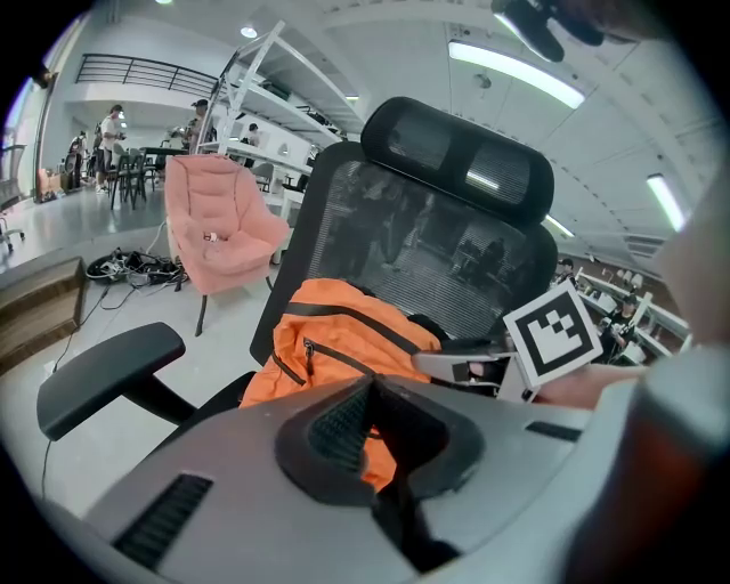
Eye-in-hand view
What's the z-distance of point (300, 146) from the camera? Tell me briefly.
It's roughly 364.2 cm from the lens.
I'd like to know which is nearer the camera: point (244, 238) or point (389, 248). Tell me briefly.
Point (389, 248) is in front.
Guess how far point (428, 249) is from the lens. Tell me briefly.
29.5 cm.
How far into the scene is point (298, 149), counting from the camera? Tell me briefly.
Maybe 369.4 cm.
